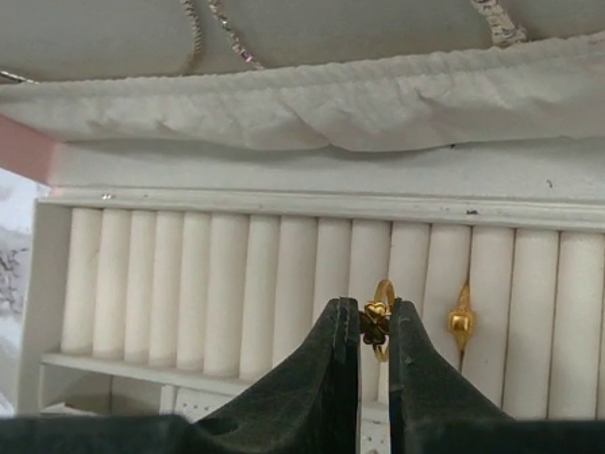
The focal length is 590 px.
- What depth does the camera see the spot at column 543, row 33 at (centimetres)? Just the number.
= 11.0
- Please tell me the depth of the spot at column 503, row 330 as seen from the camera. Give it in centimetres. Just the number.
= 16.8
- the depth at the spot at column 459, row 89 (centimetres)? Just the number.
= 12.7
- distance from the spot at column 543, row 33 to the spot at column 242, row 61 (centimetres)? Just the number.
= 7.5
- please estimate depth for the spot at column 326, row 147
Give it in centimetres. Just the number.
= 18.5
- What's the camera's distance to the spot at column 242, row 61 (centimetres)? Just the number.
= 15.2
